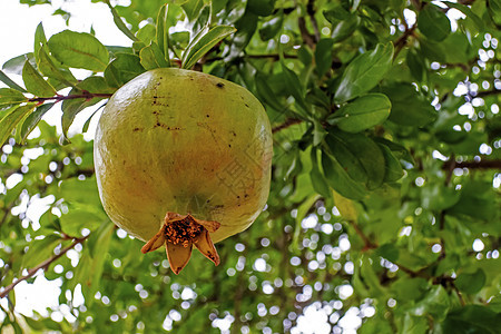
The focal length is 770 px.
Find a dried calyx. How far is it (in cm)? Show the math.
Location: (184, 239)
Endpoints: (143, 246), (218, 227)
Size in pixels = √((218 − 143)² + (246 − 227)²) = 77 px
Actual size ≈ 3.8 cm
Distance = focal length × actual size / size in pixels = 770 × 3.8 / 77 = 38.0 cm
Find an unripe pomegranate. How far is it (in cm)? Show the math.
Location: (183, 161)
Endpoints: (172, 68), (185, 264)
Size in pixels = √((185 − 172)² + (264 − 68)²) = 196 px
Actual size ≈ 9.3 cm
Distance = focal length × actual size / size in pixels = 770 × 9.3 / 196 = 36.5 cm
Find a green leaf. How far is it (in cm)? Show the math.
Location: (99, 253)
Endpoints: (91, 295), (105, 222)
Size in pixels = √((105 − 91)² + (295 − 222)²) = 74 px
Actual size ≈ 5.2 cm
Distance = focal length × actual size / size in pixels = 770 × 5.2 / 74 = 54.1 cm
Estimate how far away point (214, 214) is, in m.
0.375
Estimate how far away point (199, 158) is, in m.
0.358
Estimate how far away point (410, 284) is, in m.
0.578
